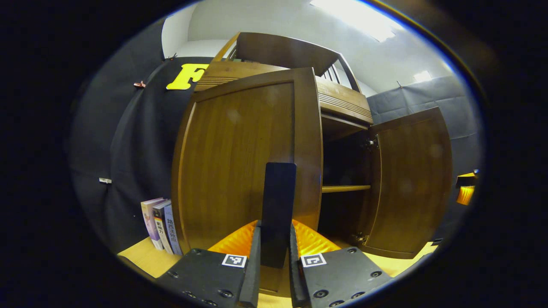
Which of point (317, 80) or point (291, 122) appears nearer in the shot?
point (291, 122)

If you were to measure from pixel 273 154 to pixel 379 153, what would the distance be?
14.86 inches

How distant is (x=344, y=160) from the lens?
1.675 feet

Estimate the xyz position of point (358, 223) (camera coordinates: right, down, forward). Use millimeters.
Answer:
(312, 281, 369)

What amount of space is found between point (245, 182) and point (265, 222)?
0.233 feet

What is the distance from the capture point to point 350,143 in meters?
0.481

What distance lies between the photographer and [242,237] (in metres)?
0.094

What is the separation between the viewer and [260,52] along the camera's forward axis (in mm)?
597

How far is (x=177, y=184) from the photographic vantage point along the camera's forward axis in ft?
0.679

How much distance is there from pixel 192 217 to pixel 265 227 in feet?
0.542

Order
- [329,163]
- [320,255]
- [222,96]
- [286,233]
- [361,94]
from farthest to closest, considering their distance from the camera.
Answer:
[329,163]
[361,94]
[222,96]
[286,233]
[320,255]

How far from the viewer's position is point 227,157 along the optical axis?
18.2cm

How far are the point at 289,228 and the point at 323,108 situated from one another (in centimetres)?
34.3

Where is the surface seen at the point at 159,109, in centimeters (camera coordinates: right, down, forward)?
(-70.6, -32.9, 59.2)

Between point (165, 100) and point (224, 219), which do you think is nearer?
point (224, 219)

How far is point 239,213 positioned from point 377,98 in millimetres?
1572

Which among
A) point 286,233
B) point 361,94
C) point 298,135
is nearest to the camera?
point 286,233

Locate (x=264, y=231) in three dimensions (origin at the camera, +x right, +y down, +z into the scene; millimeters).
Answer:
(-7, 76, 105)

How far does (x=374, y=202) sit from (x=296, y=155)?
0.383 meters

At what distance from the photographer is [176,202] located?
203mm

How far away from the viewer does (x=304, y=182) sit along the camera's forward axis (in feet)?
0.466

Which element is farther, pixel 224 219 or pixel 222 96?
pixel 222 96

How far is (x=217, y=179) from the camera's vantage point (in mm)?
182
